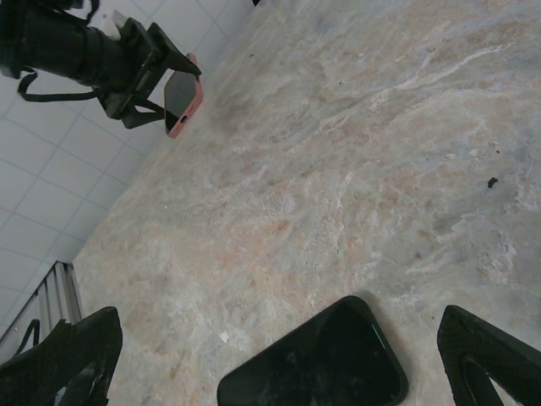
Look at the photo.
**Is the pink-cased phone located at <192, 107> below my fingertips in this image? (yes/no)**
No

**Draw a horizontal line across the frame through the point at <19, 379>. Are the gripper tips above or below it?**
Above

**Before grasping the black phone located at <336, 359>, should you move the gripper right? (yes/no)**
Yes

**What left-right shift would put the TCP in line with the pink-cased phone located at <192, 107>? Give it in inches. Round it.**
4 in to the left

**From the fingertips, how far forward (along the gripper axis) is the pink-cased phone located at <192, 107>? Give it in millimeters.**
349 mm

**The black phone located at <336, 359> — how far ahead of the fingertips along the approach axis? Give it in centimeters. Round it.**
9 cm

